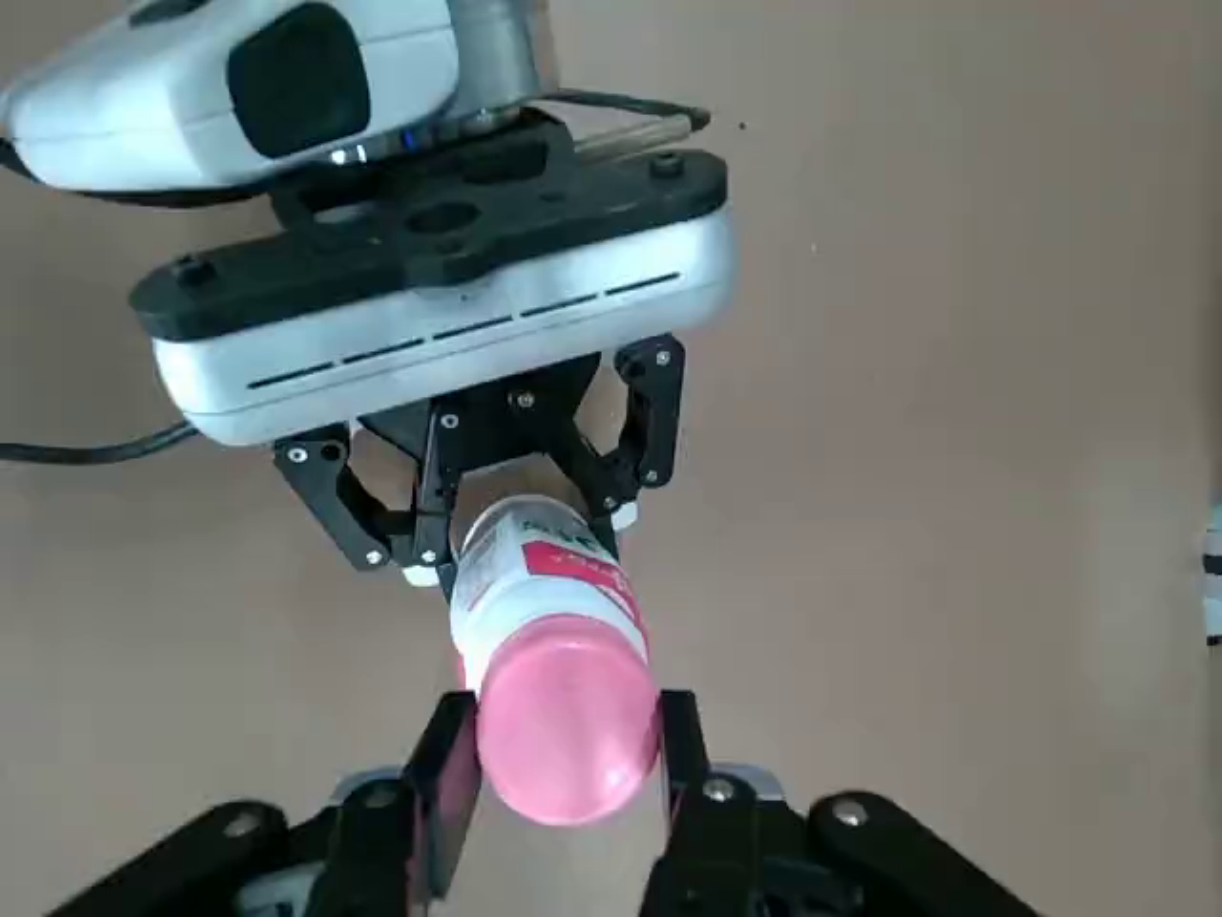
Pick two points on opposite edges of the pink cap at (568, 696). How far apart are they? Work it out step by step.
Physical span ≈ 4.0 cm
Edge pixels: (568, 616), (568, 824)
Span in the image = 824 − 616 = 208 px
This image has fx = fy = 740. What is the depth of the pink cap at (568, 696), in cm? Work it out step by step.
Distance = focal length × physical span / span in the image = 740 × 4.0 / 208 = 14.2 cm
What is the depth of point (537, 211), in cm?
12.1
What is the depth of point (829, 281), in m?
0.37
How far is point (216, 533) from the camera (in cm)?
32.6
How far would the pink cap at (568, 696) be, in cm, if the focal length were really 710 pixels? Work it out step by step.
Distance = focal length × physical span / span in the image = 710 × 4.0 / 208 = 13.7 cm
